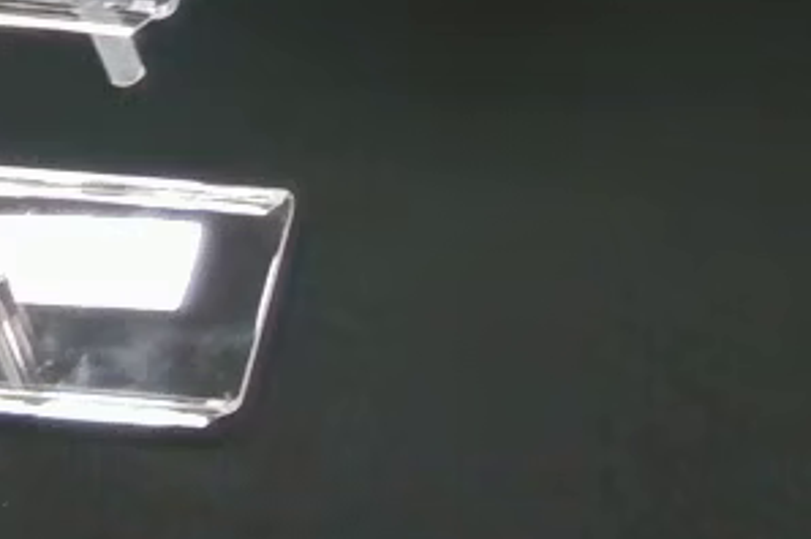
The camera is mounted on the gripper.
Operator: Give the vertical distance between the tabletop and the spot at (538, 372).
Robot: ~0.000 metres.
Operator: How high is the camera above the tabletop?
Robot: ~0.475 metres.
